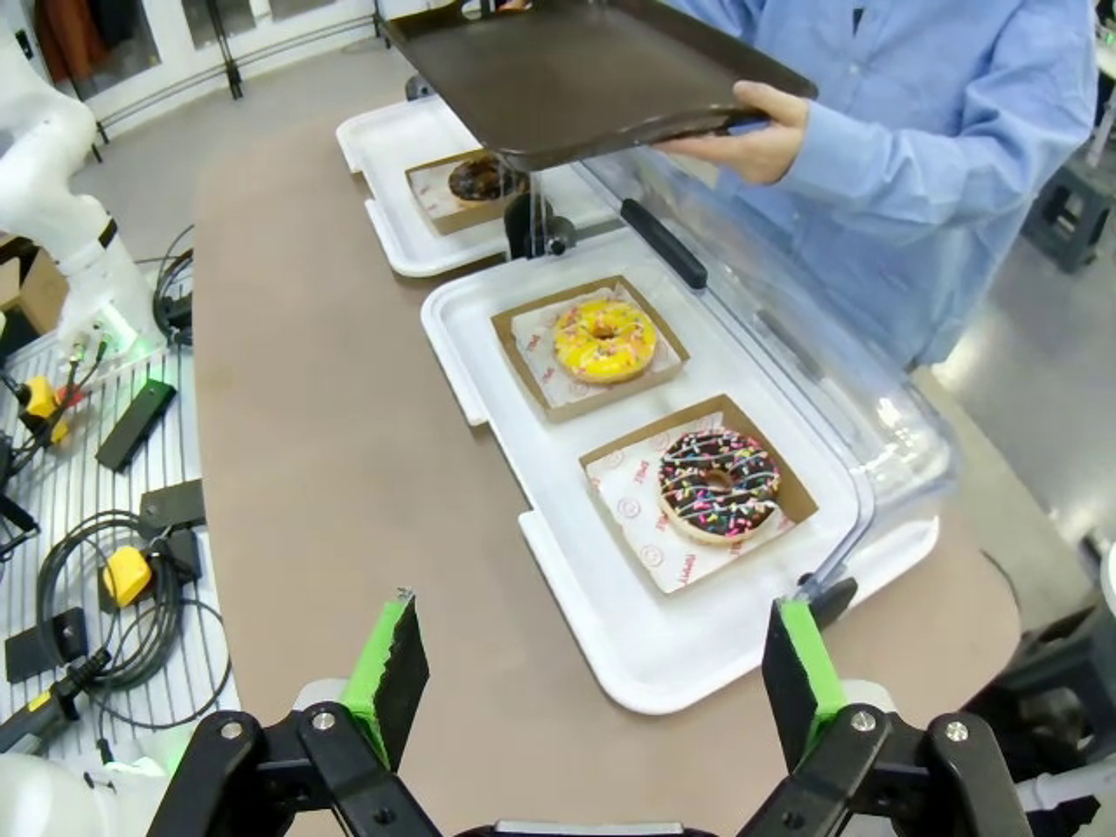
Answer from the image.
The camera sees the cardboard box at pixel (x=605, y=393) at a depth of 0.533 m.
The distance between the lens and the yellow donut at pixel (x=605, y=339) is 0.559 m.
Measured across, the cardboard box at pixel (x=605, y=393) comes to 0.142 m.
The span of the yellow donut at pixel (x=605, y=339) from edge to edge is 0.092 m.
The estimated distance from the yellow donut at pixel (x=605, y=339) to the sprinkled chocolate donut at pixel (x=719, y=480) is 0.174 m.
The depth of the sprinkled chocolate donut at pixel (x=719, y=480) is 0.459 m.
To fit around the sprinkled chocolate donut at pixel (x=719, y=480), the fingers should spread 0.091 m.
